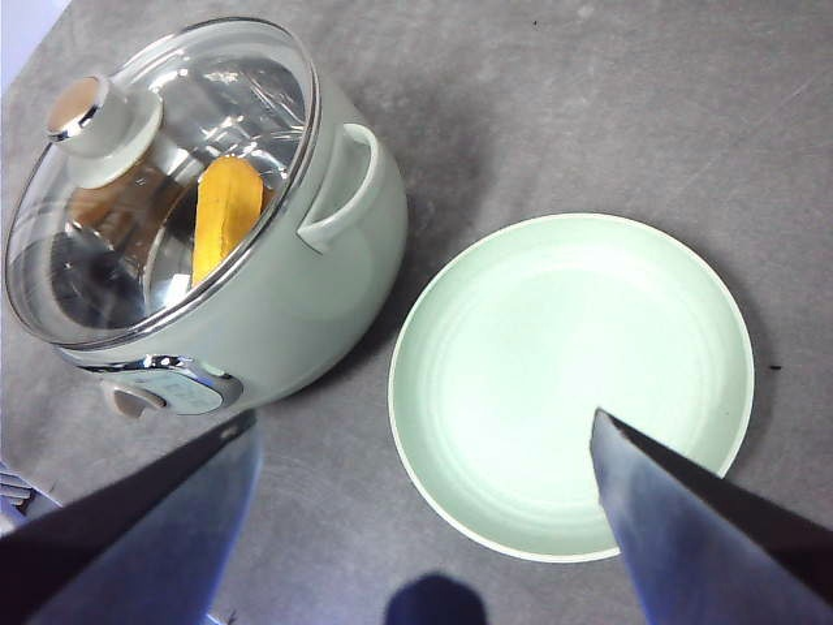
How far away from the fingertips is the steamer at (280, 300)?
Answer: Approx. 0.209 meters.
To grab the bare plate at (572, 378), do I steer left or right?
Answer: Right.
Looking down the gripper's axis, how far ahead of the tips is the bare plate at (572, 378)?
Answer: Approx. 0.188 meters.
